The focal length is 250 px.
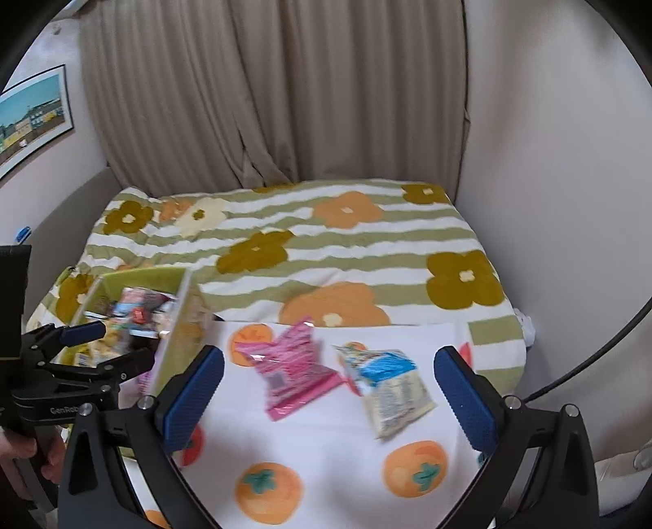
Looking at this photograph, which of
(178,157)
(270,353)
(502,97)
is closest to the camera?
(270,353)

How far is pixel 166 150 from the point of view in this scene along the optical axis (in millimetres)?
1119

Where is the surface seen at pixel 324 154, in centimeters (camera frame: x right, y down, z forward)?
(-1.1, -65.4, 120.6)

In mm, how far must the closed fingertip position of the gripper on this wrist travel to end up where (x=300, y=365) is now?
197

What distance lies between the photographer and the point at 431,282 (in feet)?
2.300

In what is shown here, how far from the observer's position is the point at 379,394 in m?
0.267

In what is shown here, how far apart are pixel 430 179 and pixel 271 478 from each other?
146.1 centimetres

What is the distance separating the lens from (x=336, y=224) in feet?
3.119

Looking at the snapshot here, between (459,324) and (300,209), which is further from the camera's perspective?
(300,209)

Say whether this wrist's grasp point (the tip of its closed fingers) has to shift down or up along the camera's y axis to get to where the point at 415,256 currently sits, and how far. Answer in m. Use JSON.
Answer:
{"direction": "up", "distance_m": 0.108}

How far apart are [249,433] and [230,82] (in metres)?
1.318

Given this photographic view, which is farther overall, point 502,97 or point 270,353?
point 502,97

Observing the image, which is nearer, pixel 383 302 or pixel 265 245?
pixel 383 302

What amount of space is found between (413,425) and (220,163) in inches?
56.80

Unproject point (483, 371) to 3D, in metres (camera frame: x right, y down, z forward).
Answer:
(0.384, 0.230, 0.494)

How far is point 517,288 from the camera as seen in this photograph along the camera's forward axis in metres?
0.747

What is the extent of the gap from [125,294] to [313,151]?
115.4 centimetres

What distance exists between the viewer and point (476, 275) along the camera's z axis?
681mm

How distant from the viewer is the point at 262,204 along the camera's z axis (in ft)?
3.625

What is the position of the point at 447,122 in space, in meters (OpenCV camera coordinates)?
(0.621, -0.799, 0.990)

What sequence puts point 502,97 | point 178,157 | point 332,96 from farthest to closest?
point 178,157 > point 332,96 > point 502,97

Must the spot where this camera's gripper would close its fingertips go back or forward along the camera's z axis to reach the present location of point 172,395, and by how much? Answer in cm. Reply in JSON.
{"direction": "back", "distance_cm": 5.8}

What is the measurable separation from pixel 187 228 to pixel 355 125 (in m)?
0.960

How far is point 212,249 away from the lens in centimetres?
90.9

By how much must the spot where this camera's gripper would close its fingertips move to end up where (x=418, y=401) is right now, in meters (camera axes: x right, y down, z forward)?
(0.115, 0.119, 0.144)

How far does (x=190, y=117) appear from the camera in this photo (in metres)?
1.005

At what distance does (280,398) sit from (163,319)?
223mm
